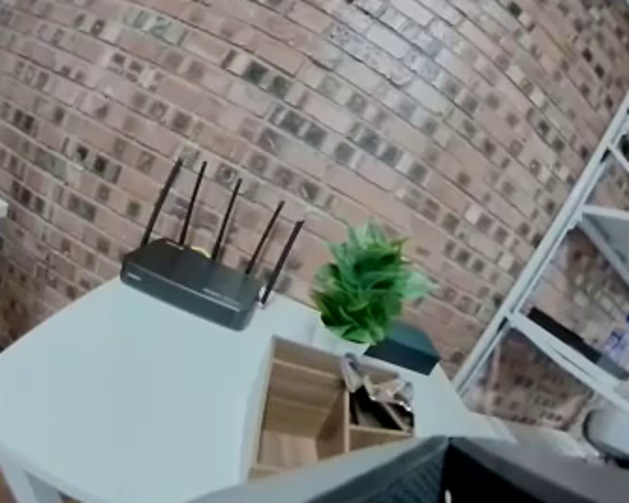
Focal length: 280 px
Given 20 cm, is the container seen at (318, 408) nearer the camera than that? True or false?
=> False
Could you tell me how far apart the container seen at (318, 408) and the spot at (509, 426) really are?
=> 95.3 cm
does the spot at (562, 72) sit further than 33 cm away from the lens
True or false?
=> True
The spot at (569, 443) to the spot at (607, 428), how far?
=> 138.9 cm
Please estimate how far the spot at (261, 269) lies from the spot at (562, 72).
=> 105.9 cm
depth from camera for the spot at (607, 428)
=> 8.3 cm
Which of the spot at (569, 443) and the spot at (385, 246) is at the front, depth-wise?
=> The spot at (385, 246)
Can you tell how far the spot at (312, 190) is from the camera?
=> 72.0 cm
